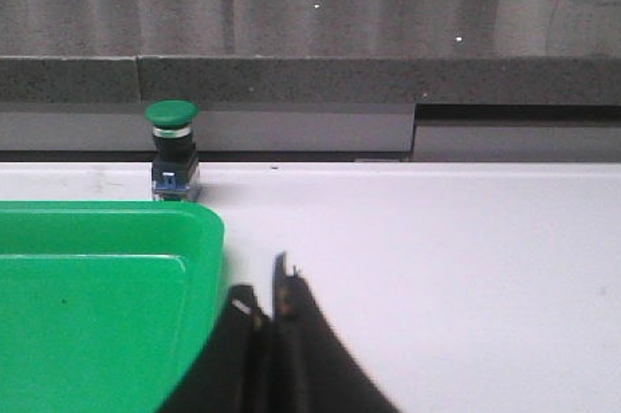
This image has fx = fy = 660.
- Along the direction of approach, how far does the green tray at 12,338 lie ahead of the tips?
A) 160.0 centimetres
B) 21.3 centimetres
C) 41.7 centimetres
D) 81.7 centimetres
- B)
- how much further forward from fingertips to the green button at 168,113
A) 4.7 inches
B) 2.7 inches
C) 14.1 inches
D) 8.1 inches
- C)
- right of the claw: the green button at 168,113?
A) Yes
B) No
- B)
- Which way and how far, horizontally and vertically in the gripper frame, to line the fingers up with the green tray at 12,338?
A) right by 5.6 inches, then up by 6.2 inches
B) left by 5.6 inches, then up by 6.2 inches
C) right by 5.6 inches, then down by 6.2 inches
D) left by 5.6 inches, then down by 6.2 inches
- D)
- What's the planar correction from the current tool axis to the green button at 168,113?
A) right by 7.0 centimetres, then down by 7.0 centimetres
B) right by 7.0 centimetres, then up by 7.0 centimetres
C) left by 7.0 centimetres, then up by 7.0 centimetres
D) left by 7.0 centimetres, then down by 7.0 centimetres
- D)
